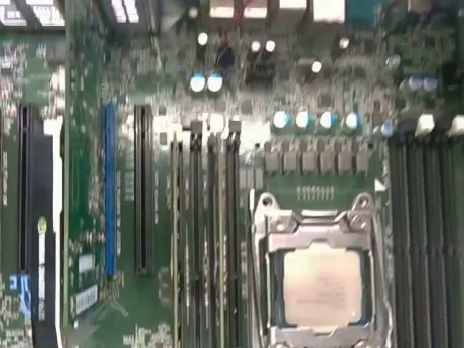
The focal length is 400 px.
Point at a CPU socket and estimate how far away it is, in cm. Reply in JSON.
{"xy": [320, 299], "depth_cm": 21.4}
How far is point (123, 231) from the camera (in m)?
0.22
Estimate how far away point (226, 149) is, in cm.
22.0
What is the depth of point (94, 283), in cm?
18.0
